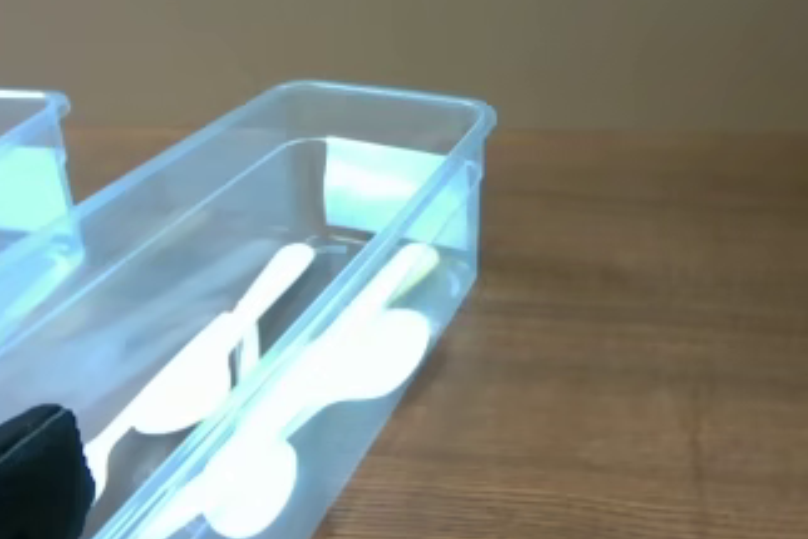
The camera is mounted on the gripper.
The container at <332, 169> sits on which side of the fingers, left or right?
Left.
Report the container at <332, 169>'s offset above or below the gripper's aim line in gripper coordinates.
131 mm down.
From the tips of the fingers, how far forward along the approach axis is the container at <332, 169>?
348 mm.
